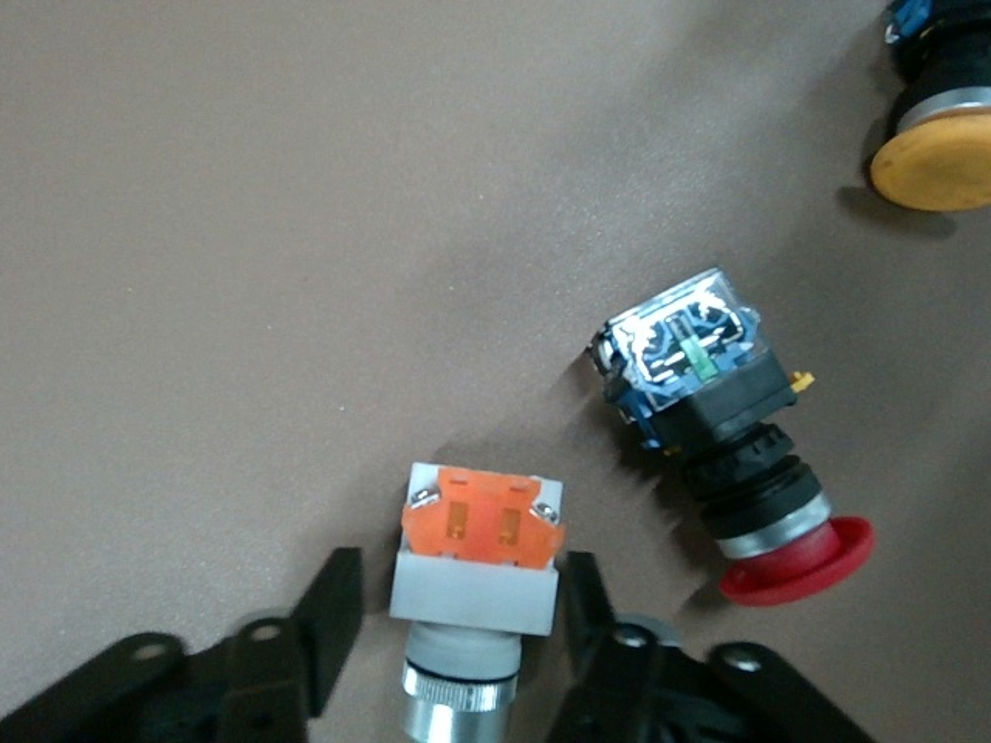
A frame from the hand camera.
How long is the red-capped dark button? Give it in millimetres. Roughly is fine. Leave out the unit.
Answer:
36
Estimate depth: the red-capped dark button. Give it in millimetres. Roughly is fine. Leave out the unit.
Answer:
137
